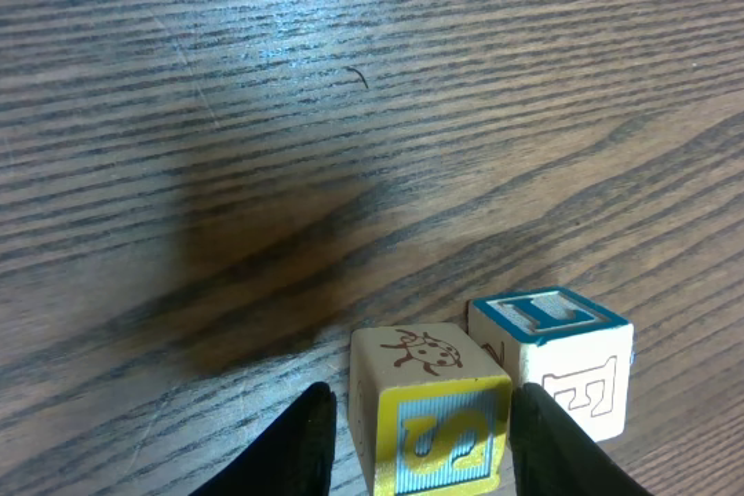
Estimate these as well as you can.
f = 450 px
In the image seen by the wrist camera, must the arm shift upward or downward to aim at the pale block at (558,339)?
Up.

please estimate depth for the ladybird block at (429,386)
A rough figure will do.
It's 3 in away.

